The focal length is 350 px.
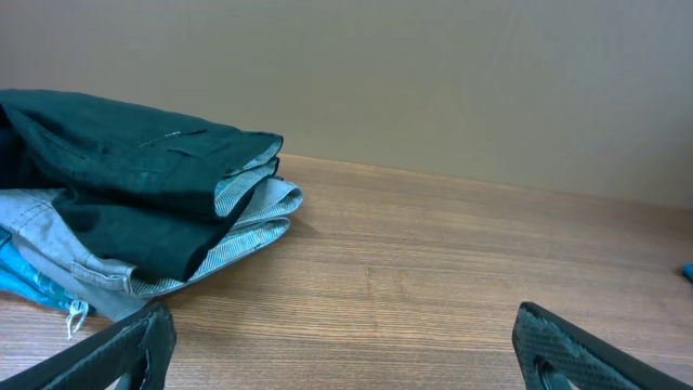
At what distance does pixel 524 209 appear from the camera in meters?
0.597

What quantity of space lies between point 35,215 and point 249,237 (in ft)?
0.550

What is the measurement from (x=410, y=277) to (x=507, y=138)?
0.383 metres

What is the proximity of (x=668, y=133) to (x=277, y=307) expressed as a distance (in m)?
0.777

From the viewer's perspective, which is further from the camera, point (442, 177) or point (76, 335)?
point (442, 177)

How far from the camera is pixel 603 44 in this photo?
22.12 inches

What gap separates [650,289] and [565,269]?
0.370ft

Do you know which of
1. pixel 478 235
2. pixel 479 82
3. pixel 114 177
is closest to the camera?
pixel 114 177

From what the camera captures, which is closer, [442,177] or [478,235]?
[478,235]

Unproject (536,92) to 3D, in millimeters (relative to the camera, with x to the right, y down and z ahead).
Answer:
(323, -176, 596)

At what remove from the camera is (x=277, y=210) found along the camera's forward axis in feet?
1.236

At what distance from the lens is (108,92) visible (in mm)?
552

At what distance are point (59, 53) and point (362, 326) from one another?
589mm

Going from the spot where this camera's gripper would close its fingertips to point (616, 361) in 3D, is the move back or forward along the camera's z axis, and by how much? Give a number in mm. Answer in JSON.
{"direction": "back", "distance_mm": 32}

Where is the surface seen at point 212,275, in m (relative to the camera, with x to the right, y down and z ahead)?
(-0.129, 0.077, 0.337)

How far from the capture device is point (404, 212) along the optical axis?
513mm

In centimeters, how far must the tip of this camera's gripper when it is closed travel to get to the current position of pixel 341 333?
22.9

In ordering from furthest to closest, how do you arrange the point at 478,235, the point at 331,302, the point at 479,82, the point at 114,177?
the point at 479,82 → the point at 478,235 → the point at 331,302 → the point at 114,177

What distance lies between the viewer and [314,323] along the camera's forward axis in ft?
1.021

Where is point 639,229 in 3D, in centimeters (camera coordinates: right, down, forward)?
(52.1, 5.9, 62.1)

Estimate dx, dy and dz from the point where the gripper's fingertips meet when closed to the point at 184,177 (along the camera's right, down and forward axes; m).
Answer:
(-0.121, -0.048, 0.167)

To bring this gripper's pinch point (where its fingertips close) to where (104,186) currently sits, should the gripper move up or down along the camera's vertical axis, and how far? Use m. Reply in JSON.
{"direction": "up", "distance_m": 0.040}

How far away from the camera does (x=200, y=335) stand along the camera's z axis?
28.0cm

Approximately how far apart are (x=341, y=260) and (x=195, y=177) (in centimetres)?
18.9

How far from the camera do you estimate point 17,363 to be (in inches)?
9.27

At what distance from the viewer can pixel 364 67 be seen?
0.557 metres

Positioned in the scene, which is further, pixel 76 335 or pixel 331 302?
pixel 331 302
